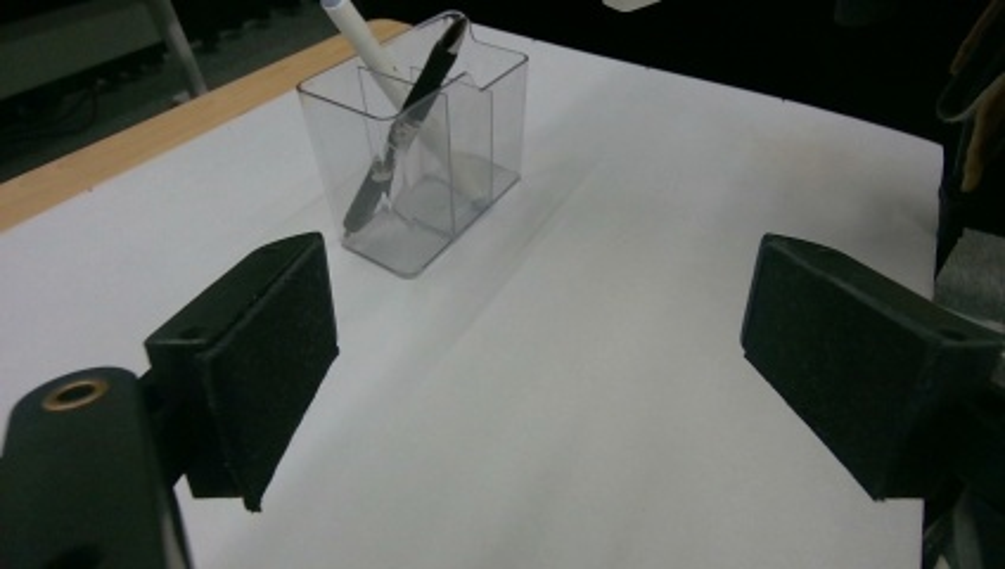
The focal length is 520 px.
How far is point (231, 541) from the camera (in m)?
0.200
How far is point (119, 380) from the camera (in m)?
0.062
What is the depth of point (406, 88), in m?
0.280
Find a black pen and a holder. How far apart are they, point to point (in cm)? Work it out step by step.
Black pen: at (375, 188), depth ≈ 26.6 cm
Holder: at (456, 171), depth ≈ 29.0 cm
Gap across the image ≈ 4.2 cm
Depth gap = 29.0 - 26.6 = 2.4 cm
Distance = √(gap across the image² + depth gap²) = √(4.2² + 2.4²) = 4.8 cm
